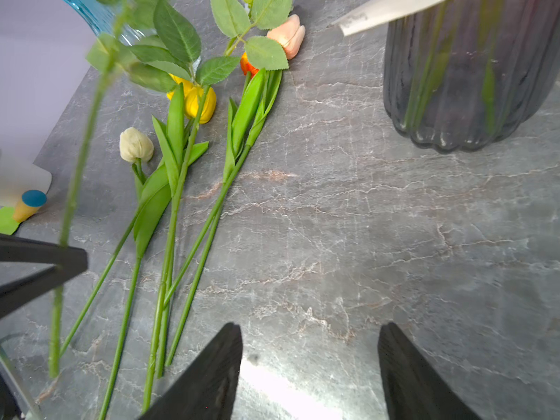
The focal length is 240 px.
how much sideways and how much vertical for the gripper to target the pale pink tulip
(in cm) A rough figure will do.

left by 2, up by 13

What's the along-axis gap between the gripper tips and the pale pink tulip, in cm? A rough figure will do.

25

